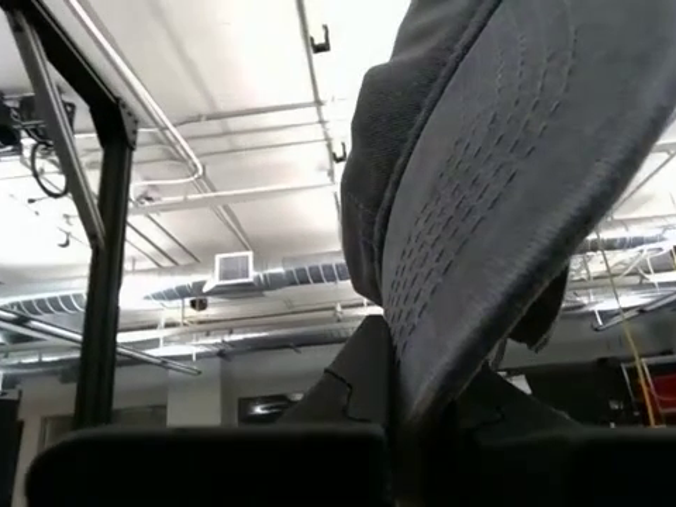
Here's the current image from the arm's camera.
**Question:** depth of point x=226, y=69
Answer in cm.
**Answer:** 234.8

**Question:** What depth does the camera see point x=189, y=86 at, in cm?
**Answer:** 242.6

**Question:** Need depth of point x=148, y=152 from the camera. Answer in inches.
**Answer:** 111.4

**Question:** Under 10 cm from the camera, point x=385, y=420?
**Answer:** Yes.

